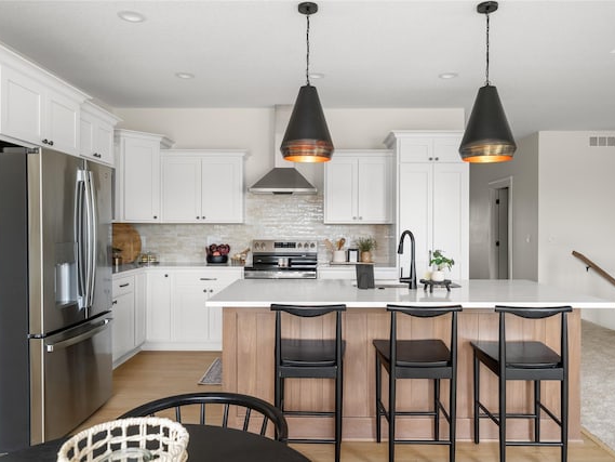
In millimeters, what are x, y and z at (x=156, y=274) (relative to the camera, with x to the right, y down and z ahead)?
(-1675, 479, 4981)

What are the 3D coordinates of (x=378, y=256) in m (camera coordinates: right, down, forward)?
(0.90, 0.33, 5.59)

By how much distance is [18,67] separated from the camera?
2799 millimetres

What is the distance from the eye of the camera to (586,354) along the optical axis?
4836mm

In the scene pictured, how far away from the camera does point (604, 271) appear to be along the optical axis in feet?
22.1

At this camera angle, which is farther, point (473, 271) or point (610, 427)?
point (473, 271)

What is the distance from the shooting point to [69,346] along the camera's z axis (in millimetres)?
2984

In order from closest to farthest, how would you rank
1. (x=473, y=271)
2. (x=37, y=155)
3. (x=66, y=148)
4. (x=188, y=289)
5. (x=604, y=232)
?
1. (x=37, y=155)
2. (x=66, y=148)
3. (x=188, y=289)
4. (x=604, y=232)
5. (x=473, y=271)

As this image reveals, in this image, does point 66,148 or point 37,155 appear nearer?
point 37,155

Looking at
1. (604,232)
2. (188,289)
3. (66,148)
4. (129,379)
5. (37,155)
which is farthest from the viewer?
(604,232)

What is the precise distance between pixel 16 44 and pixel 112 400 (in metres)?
2.97

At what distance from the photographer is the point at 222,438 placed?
1300 mm

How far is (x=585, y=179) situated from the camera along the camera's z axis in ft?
22.0

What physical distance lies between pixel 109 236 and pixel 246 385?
1640 mm

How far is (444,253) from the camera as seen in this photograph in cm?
495

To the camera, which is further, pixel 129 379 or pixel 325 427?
pixel 129 379

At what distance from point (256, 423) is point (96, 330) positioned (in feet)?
4.47

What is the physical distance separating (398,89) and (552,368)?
3233 mm

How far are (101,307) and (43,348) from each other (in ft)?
2.15

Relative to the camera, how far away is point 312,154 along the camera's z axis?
2840 millimetres

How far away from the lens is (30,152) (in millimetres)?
2675

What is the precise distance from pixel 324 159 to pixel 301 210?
2.71 meters

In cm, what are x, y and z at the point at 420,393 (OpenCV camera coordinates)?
(74, 106, 290)
